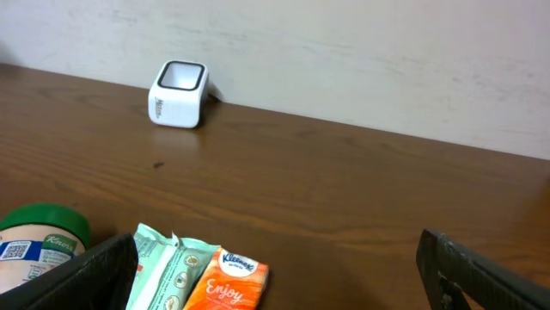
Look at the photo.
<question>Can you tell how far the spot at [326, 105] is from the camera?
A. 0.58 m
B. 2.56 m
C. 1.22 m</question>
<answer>A</answer>
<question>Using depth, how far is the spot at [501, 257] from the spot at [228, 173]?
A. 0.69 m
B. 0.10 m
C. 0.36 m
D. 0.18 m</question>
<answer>C</answer>
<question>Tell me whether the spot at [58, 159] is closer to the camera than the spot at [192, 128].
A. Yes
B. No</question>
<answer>A</answer>
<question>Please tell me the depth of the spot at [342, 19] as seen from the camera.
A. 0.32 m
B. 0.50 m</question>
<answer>B</answer>
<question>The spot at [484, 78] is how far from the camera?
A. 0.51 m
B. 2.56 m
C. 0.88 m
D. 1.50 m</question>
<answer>A</answer>
